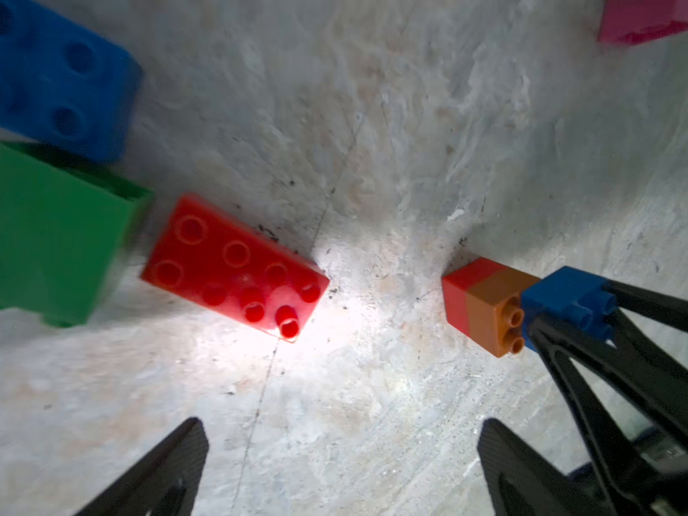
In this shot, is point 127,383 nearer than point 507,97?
Yes

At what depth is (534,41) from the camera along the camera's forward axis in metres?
0.151

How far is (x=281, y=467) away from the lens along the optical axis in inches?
6.56

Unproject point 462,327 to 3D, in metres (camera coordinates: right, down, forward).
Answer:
(0.069, 0.038, 0.169)

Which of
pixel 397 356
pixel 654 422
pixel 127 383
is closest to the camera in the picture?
pixel 654 422

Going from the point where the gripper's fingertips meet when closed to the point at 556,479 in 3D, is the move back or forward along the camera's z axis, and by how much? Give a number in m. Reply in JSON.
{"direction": "back", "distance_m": 0.028}

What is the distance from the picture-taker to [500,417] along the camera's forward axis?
0.762 feet

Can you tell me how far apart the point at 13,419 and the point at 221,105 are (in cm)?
14.2

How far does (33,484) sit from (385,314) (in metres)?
0.174

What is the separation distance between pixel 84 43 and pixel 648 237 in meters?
0.360

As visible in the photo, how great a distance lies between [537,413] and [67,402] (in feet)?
1.058

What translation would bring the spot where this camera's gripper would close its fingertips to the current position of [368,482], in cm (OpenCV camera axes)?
(1.7, 9.3, 10.3)

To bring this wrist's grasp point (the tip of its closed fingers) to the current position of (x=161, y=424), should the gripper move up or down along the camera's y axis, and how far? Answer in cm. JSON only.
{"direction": "down", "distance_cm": 2.2}

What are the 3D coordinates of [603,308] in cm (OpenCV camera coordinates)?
(12.1, 2.2, 13.5)

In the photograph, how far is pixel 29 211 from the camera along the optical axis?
78 millimetres

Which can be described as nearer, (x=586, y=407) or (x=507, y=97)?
(x=586, y=407)

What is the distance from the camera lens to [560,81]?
164 mm

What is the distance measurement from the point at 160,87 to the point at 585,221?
0.846 feet

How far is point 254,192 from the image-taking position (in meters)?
0.123

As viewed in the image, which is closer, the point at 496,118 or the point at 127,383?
the point at 127,383

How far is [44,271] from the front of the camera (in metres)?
0.082

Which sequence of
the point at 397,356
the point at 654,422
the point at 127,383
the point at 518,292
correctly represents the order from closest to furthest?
the point at 654,422
the point at 127,383
the point at 518,292
the point at 397,356

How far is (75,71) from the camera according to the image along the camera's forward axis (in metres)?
0.081

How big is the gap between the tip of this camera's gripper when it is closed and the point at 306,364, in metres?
0.063

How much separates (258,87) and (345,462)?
0.202m

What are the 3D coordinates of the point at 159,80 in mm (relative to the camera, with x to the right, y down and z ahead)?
(-65, -58, 102)

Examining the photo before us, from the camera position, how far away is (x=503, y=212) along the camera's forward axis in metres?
0.175
